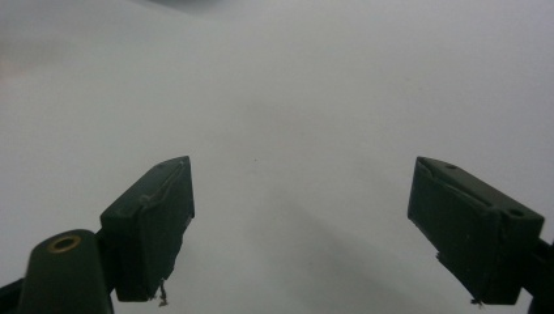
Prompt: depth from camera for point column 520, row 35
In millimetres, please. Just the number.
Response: 235

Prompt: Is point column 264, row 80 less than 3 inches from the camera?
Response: No

